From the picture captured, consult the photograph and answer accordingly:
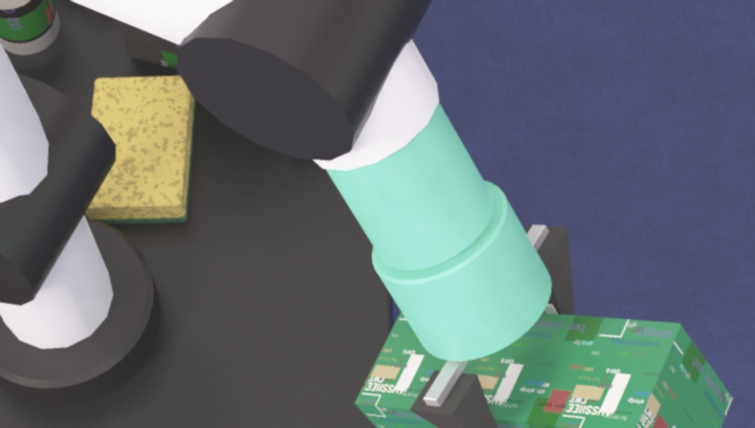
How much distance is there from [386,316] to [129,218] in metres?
0.196

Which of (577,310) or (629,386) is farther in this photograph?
(577,310)

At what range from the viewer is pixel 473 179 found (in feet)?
3.848

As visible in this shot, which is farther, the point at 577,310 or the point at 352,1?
the point at 577,310

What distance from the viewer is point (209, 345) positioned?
4.953 feet

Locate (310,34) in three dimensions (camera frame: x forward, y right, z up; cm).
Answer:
(106.4, -3.2, 8.5)

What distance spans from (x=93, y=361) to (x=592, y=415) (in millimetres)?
406

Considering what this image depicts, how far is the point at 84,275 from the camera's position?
1.432 metres

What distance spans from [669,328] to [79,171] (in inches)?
14.81

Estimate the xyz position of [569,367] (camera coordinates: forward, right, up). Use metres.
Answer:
(1.232, 0.105, -0.084)

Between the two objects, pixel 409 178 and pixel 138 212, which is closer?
pixel 409 178

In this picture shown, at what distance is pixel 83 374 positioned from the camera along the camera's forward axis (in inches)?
57.84

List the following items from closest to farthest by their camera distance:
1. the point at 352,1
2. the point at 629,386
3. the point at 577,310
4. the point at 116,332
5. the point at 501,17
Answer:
the point at 352,1 < the point at 629,386 < the point at 116,332 < the point at 577,310 < the point at 501,17

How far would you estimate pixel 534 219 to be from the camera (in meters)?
2.321

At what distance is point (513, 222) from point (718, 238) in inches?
44.52

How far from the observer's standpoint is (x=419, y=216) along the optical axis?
1156 millimetres

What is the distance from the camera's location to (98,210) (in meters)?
1.547

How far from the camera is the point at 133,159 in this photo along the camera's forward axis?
155.7 cm

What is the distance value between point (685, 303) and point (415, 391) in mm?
1016

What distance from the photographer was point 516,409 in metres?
1.232

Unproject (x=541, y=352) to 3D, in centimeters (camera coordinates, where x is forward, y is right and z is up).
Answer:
(125.0, 9.2, -7.7)

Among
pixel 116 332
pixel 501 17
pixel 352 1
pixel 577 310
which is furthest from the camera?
pixel 501 17

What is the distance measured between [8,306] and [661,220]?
3.341 feet
